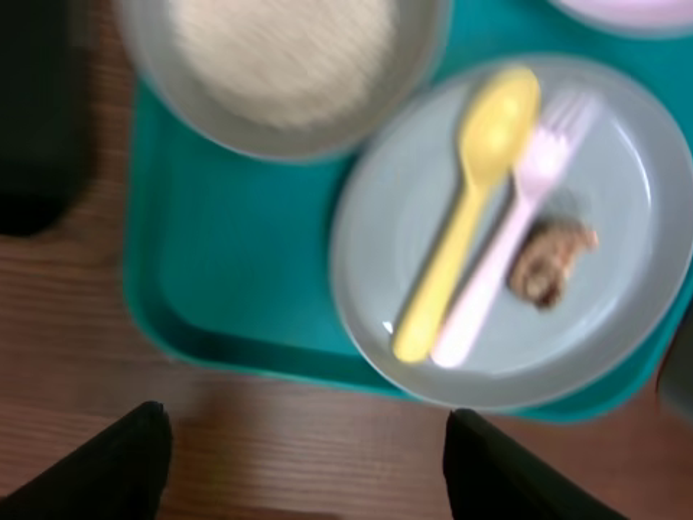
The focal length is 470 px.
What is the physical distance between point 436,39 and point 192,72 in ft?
0.346

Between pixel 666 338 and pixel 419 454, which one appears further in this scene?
pixel 419 454

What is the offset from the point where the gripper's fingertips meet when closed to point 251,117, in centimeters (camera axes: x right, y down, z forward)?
(-3.5, -10.0, 12.0)

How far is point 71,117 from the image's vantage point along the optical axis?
218 millimetres

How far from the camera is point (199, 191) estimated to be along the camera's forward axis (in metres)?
0.237

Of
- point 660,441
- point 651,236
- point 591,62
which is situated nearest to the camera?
point 591,62

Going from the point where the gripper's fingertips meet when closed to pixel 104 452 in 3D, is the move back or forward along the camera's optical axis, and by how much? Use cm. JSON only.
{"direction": "back", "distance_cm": 2.8}

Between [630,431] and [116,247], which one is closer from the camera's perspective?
[116,247]

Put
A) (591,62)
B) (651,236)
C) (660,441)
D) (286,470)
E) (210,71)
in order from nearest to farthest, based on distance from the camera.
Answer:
(210,71), (591,62), (651,236), (286,470), (660,441)

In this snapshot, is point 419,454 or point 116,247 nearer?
point 116,247

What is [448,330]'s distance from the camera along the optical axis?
27.0 cm

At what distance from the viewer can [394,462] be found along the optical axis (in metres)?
0.311

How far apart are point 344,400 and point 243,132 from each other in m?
0.173

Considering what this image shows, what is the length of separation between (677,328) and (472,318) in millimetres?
137

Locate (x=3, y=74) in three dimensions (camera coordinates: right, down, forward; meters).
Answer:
(-0.163, -0.088, 0.209)

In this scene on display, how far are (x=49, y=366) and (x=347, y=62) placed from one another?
23.8cm

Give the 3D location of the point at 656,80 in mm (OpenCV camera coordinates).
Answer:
(152, -89, 243)

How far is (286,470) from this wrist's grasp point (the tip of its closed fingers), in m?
0.237

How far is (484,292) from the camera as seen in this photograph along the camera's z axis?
0.857ft

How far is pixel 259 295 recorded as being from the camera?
259mm

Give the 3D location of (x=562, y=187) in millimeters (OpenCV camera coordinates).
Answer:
(111, -38, 252)

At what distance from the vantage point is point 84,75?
212mm

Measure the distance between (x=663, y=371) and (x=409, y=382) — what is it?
0.166m

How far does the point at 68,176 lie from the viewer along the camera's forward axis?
227 millimetres

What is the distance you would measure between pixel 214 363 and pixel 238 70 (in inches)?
5.92

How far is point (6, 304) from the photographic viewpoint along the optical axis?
248 millimetres

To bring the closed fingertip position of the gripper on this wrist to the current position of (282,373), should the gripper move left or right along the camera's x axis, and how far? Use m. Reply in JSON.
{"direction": "left", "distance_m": 0.028}
